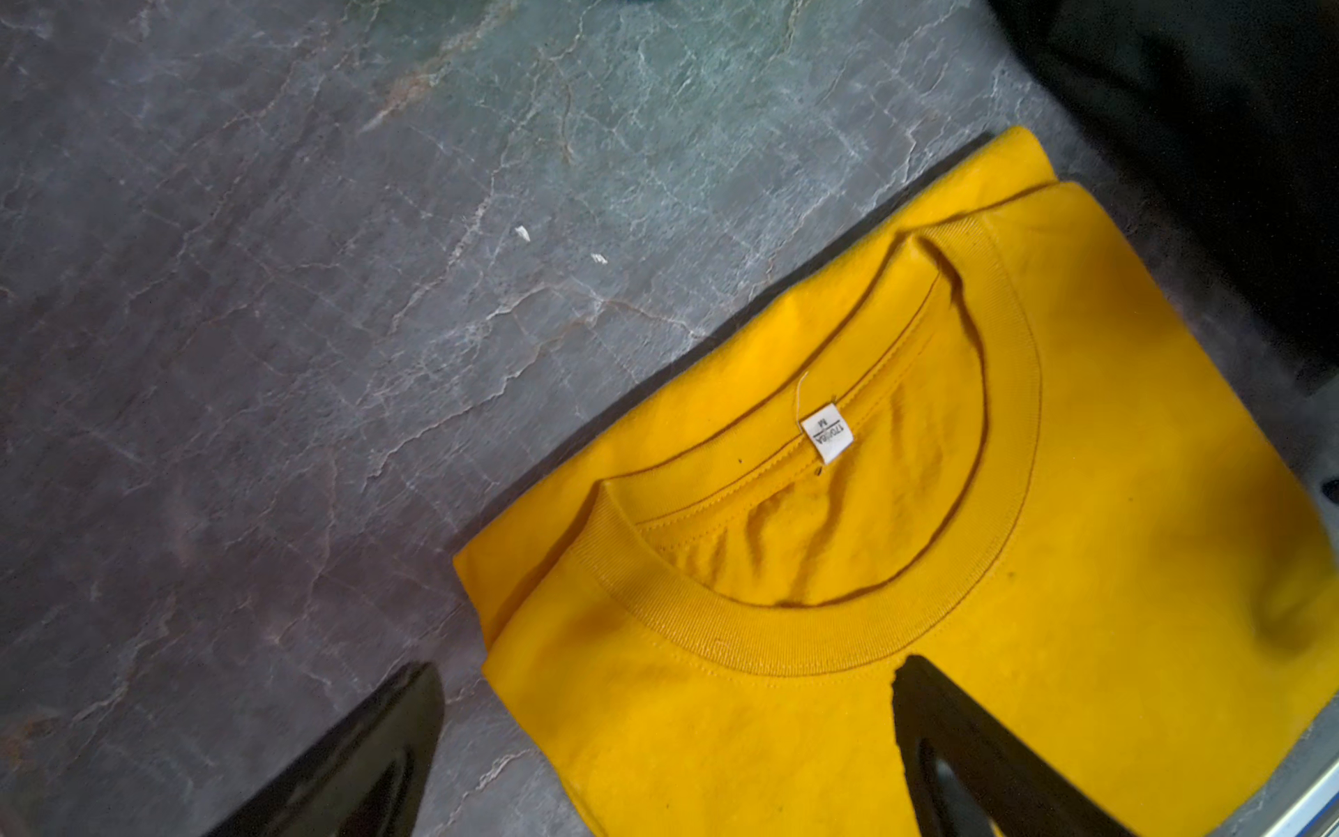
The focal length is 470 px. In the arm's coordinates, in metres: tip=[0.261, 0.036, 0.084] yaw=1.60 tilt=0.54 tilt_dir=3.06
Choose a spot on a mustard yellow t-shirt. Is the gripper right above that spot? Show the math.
Mustard yellow t-shirt: pixel (1057, 527)
Going straight down, the gripper lands at: (653, 588)
Error right in the image ≈ 0.148 m
Error up in the image ≈ 0.017 m
Image right, in the arm's axes = (cos(yaw), sin(yaw)) = (cos(1.60), sin(1.60)) = (-0.029, 1.000)
Image up, in the arm's axes = (-sin(yaw), cos(yaw)) = (-1.000, -0.029)
Move = error right * image right + error up * image up = 0.148 * (-0.029, 1.000) + 0.017 * (-1.000, -0.029) = (-0.021, 0.148) m
Target = tip + move = (0.261, 0.036) + (-0.021, 0.148) = (0.240, 0.184) m
Distance to move = sqrt((-0.021)^2 + 0.148^2) = 0.149 m
Lined up (within 0.02 m)? 0.149 >= 0.02, so no
